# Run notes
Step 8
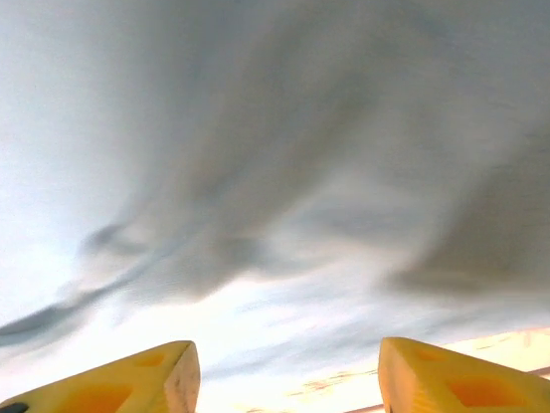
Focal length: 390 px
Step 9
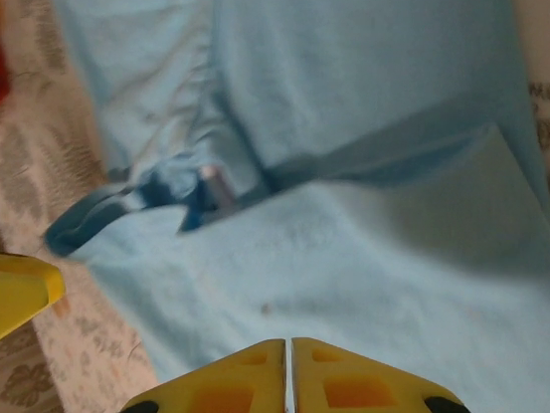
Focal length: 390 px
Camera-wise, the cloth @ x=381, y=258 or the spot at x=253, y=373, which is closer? spot at x=253, y=373
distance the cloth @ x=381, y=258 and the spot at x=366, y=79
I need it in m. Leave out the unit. 0.058
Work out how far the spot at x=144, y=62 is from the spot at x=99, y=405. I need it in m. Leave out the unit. 0.405
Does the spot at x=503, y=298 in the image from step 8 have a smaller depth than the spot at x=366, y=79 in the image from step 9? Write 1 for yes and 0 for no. 1
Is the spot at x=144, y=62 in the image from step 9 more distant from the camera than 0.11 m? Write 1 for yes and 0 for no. 1
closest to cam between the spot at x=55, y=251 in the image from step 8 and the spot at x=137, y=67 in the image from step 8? spot at x=137, y=67 in the image from step 8
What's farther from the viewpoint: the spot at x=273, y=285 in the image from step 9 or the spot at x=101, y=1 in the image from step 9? spot at x=101, y=1 in the image from step 9
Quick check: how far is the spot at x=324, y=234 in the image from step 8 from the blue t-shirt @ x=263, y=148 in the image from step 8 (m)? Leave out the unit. 0.028
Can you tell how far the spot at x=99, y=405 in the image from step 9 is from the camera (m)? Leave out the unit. 0.439
